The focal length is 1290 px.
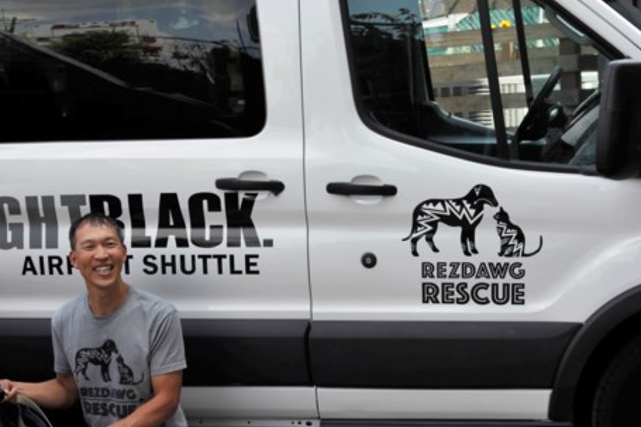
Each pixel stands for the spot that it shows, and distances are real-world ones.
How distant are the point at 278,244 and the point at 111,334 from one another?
0.69 m

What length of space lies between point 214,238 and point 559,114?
4.38ft

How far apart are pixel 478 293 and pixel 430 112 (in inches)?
26.8

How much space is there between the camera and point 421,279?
4699mm

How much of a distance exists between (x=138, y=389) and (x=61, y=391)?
0.38 metres

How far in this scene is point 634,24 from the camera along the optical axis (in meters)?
4.70

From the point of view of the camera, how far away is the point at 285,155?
4.76 m

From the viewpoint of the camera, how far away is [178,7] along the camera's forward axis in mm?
4866

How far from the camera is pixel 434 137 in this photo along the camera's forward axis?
471 centimetres

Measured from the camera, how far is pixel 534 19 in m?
4.65

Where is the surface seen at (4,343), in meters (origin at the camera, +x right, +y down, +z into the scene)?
(-1.23, 0.50, 5.00)

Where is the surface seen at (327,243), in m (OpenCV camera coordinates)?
(0.03, 0.11, 4.75)

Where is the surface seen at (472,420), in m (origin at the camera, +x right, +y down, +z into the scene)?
(0.56, 0.77, 4.77)

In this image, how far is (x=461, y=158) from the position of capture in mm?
4656

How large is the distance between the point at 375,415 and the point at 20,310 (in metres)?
1.44

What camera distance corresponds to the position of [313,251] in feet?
15.6

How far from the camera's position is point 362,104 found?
4748mm

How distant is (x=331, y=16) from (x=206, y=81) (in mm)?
522
